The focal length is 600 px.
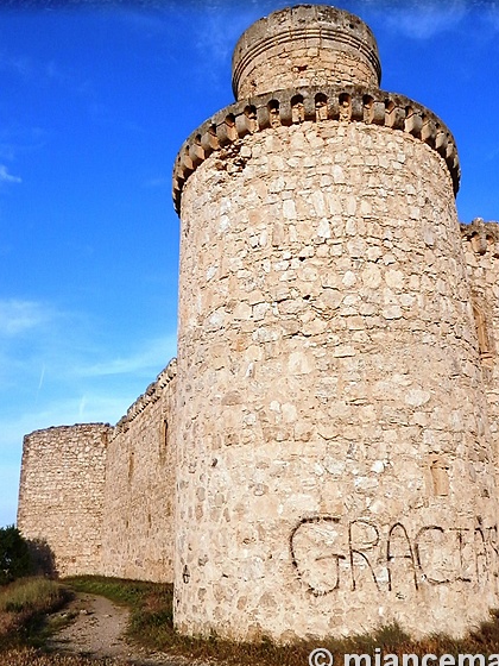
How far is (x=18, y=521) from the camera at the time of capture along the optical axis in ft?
82.7

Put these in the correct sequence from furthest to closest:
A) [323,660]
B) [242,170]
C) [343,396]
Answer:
[242,170] > [343,396] > [323,660]

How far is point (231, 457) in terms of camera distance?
697 cm

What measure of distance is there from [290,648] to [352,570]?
0.97 meters

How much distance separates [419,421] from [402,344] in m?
0.91

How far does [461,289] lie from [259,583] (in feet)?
14.7

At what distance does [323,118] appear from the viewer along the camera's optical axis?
25.4 ft

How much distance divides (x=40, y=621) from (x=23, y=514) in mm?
16417

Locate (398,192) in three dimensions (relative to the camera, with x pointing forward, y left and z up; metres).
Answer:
(7.60, -1.90, 1.80)

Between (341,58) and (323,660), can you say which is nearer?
(323,660)

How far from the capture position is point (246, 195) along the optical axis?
7.76 m

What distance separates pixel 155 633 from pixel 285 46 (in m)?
8.33

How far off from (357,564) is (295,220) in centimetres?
400

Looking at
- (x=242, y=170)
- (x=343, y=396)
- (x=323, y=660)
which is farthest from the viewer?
(x=242, y=170)

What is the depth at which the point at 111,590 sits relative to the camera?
14971 millimetres

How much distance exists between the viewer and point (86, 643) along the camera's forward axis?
25.9 feet

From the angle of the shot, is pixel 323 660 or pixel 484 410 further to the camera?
pixel 484 410

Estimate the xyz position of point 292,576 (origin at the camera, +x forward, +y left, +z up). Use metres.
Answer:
(6.25, -0.45, -2.54)

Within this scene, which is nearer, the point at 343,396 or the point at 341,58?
the point at 343,396

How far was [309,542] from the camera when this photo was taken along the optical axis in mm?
6301

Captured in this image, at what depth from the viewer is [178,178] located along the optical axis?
29.5 feet

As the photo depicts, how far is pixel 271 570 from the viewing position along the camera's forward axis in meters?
6.35

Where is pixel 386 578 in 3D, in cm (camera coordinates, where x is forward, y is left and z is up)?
(615, -141, -252)
